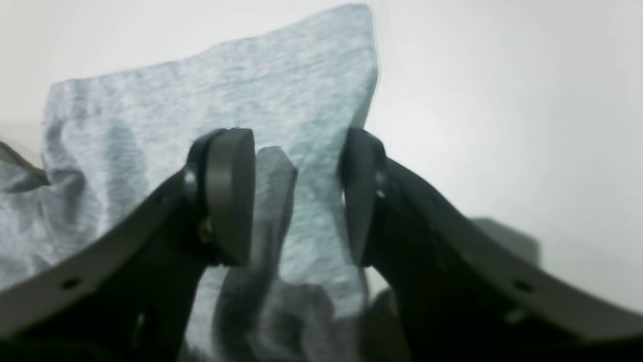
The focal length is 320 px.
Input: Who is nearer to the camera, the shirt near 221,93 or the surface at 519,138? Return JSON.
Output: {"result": "surface at 519,138"}
